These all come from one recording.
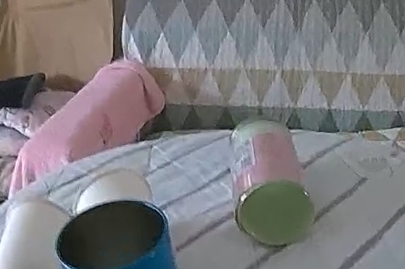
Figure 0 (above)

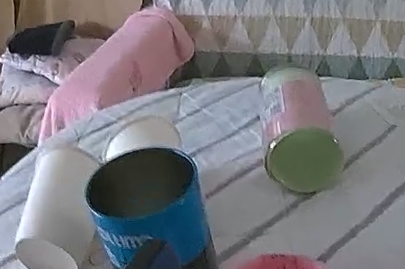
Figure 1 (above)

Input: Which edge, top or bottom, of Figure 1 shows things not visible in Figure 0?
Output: bottom
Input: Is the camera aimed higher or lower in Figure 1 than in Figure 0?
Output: lower
